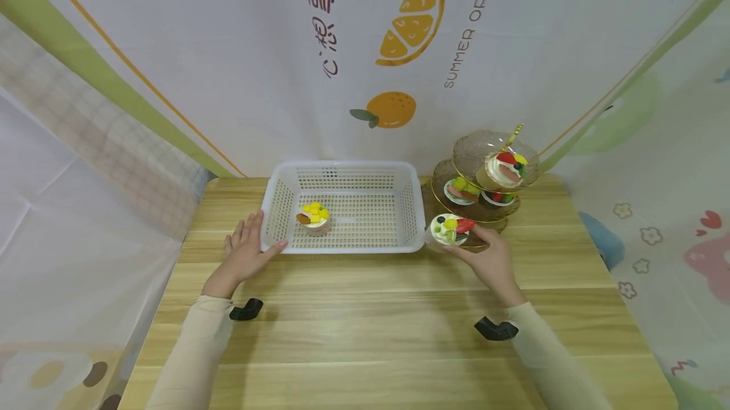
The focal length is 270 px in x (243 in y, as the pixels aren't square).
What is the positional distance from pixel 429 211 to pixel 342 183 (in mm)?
245

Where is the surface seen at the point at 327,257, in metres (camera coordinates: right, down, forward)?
(-0.099, 0.134, 0.623)

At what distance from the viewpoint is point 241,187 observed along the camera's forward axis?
2.424ft

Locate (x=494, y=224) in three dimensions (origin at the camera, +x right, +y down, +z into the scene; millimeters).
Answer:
(298, 52, 646)

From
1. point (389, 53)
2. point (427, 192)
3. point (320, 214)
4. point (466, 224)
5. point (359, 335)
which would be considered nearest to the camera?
point (389, 53)

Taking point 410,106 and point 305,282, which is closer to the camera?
point 410,106

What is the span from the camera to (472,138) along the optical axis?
0.524 metres

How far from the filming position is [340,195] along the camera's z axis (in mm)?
715

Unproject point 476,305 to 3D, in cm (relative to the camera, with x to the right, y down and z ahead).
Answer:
(23.1, 24.4, 58.6)

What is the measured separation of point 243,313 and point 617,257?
0.794m

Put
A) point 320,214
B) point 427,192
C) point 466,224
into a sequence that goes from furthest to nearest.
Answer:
point 427,192
point 320,214
point 466,224

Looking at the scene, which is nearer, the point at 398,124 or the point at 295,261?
the point at 398,124

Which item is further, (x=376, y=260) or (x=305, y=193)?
(x=305, y=193)

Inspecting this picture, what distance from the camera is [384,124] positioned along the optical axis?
551mm

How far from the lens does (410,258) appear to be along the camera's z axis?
2.043 ft

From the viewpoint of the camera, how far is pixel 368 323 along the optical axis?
54.9 cm

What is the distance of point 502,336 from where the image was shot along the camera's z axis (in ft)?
1.368

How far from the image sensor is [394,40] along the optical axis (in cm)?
38.4

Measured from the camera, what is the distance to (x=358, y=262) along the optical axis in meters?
0.620

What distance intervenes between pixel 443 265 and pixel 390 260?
0.128 m

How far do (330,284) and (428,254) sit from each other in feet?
0.771

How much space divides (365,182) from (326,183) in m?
0.103

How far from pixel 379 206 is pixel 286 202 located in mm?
236
